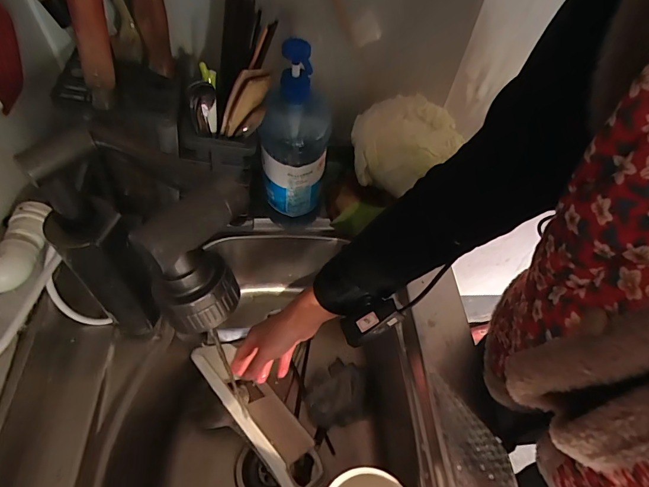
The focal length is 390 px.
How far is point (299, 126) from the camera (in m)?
0.51
